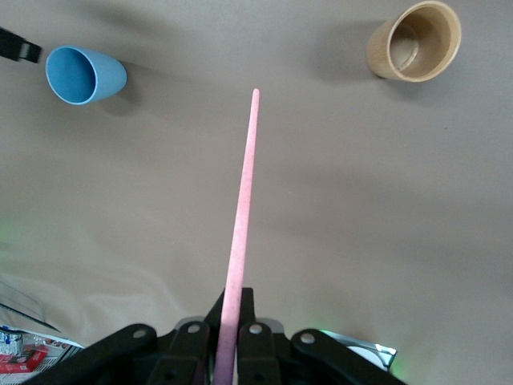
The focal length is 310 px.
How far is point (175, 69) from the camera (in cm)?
51.8
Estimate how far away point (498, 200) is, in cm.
53.0
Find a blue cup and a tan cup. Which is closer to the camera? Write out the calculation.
Blue cup: pixel (82, 76), depth ≈ 50.2 cm
Tan cup: pixel (414, 46), depth ≈ 45.4 cm
Depths: 45.4 < 50.2
Closer: tan cup
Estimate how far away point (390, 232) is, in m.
0.58
